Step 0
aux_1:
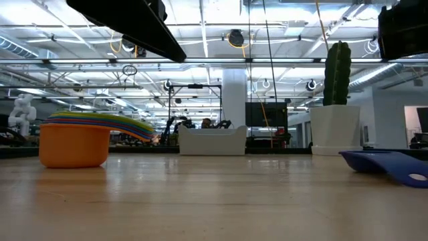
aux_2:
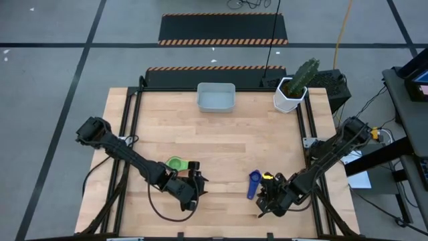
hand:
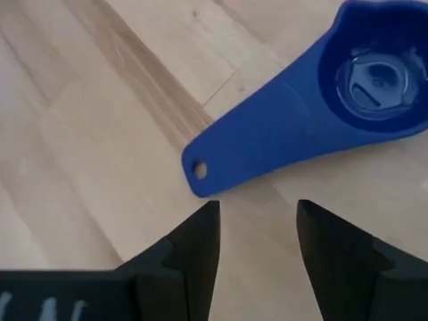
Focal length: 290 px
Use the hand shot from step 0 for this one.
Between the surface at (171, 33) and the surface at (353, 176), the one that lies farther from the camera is the surface at (171, 33).
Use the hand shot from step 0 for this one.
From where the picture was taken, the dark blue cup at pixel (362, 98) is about 115 millimetres away.
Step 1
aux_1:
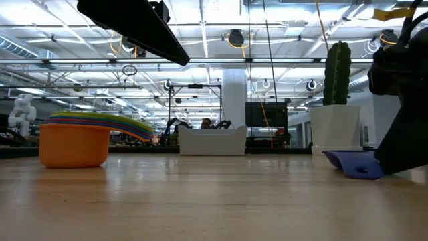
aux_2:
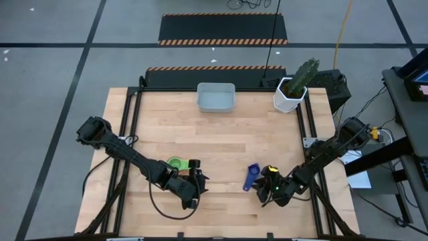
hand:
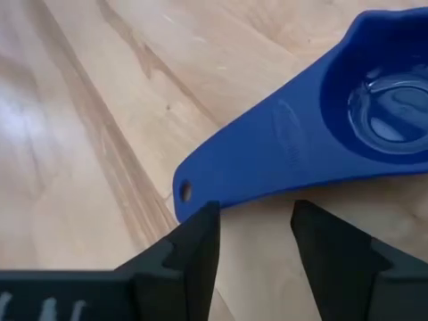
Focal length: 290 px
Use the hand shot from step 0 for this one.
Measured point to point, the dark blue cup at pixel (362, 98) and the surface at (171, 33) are 113 millimetres apart.
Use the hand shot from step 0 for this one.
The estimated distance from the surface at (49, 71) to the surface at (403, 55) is 212 millimetres.
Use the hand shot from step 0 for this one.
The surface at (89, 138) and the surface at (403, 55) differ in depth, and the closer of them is the surface at (403, 55).
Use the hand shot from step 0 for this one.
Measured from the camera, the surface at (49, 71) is 204 millimetres away.
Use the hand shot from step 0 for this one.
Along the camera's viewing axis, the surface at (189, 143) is 150 millimetres out.
